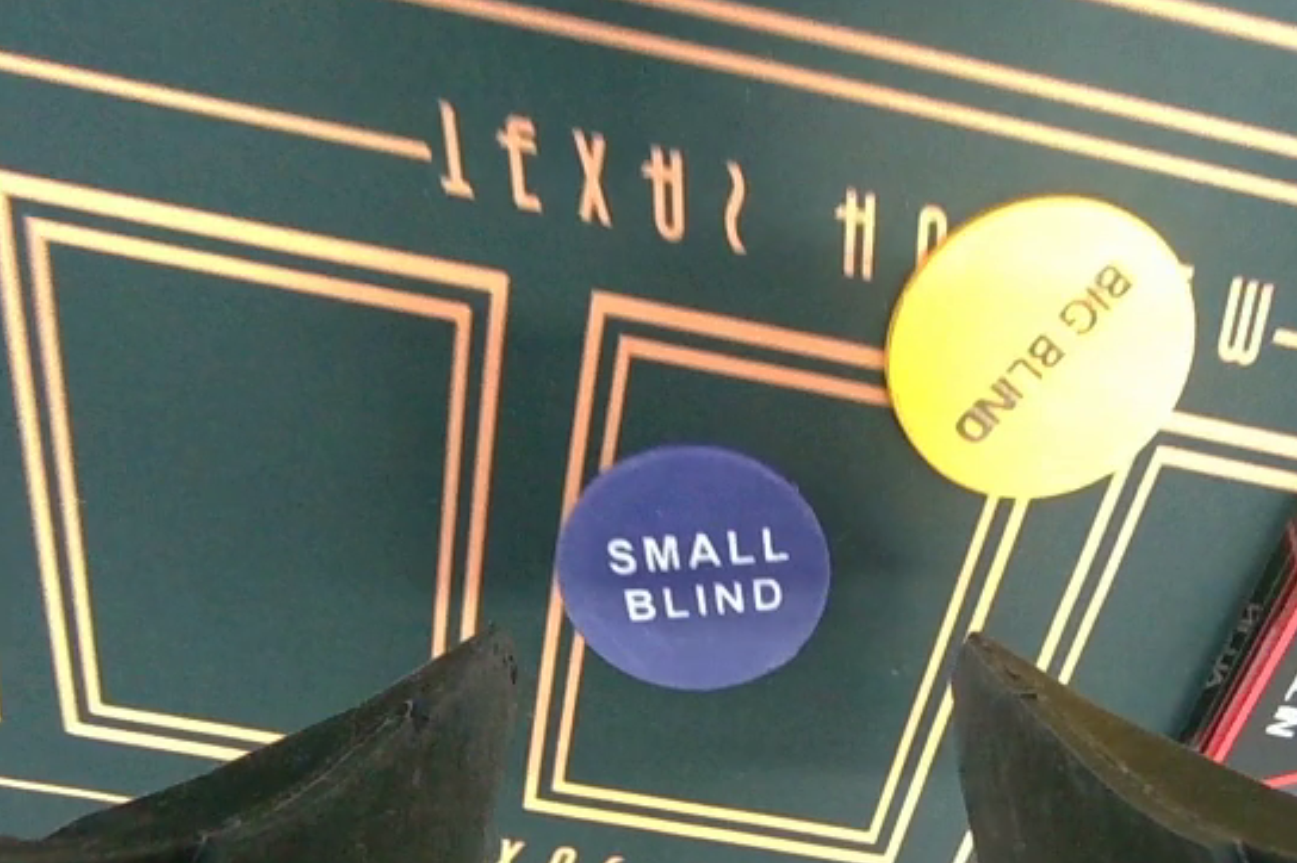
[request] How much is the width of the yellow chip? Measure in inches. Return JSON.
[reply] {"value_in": 2}
